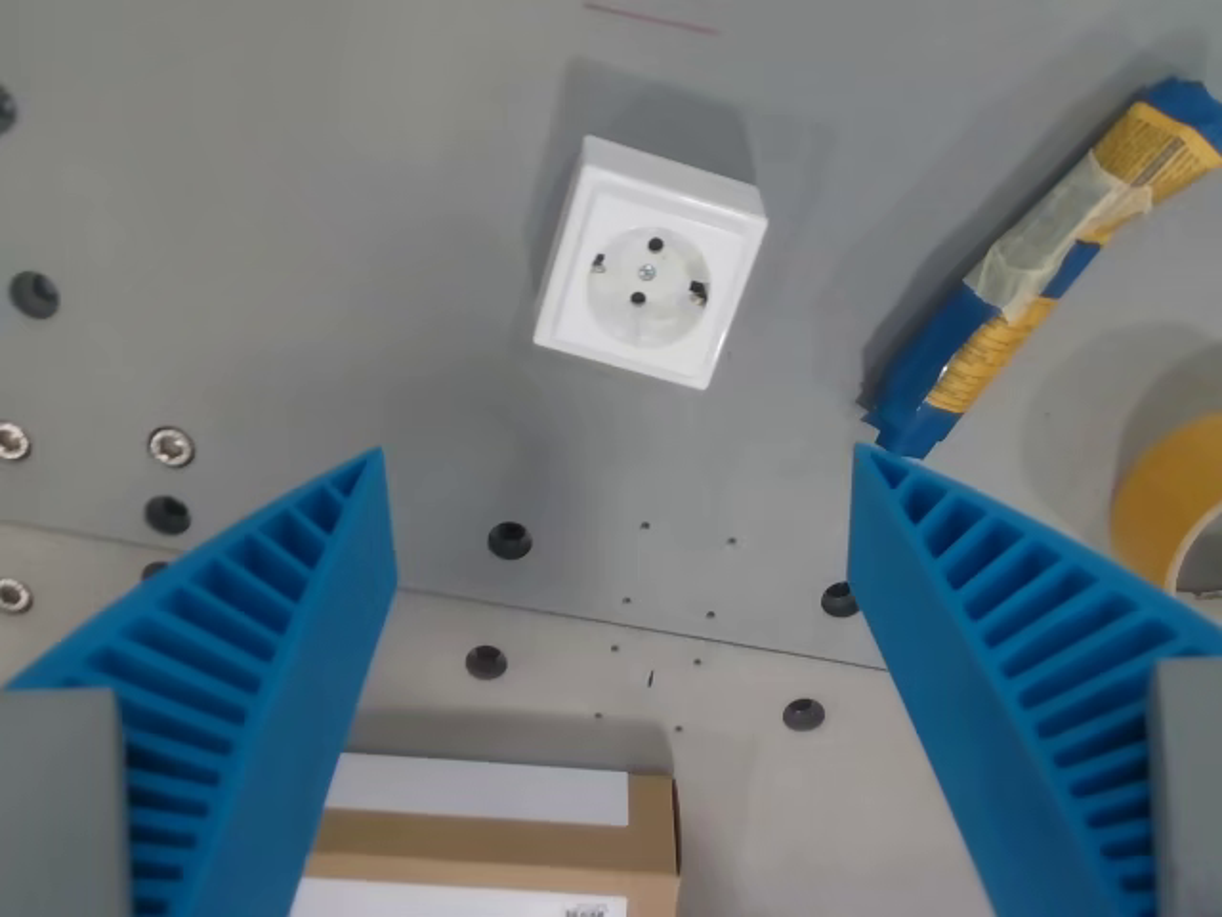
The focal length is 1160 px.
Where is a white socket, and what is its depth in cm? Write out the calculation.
Position in the image: (659, 237)
Edges: (621, 368), (680, 164)
Size in pixels = √((680 − 621)² + (368 − 164)²) = 212 px
Actual size ≈ 7.1 cm
Depth = focal length × actual size / size in pixels = 1160 × 7.1 / 212 = 38.8 cm
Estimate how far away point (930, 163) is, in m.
0.402
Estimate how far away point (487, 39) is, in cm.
38.4
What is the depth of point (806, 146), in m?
0.400
